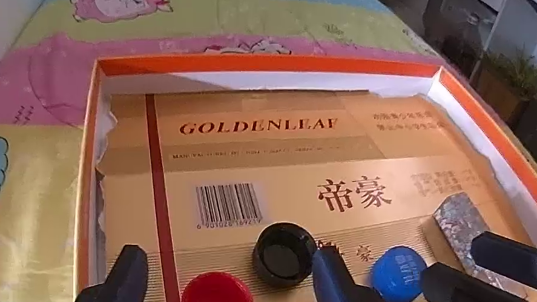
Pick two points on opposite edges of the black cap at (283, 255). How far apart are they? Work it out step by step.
Actual span ≈ 3.2 cm
Edges: (276, 287), (291, 222)
Span in the image = √((291 − 276)² + (287 − 222)²) = 67 px
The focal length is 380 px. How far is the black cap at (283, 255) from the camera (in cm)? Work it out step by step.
Depth = focal length × actual span ÷ span in the image = 380 × 3.2 ÷ 67 = 18.1 cm
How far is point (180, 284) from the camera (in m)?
0.161
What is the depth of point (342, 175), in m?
0.223
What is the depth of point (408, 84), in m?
0.309
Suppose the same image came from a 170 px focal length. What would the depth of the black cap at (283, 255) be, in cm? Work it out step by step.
Depth = focal length × actual span ÷ span in the image = 170 × 3.2 ÷ 67 = 8.1 cm
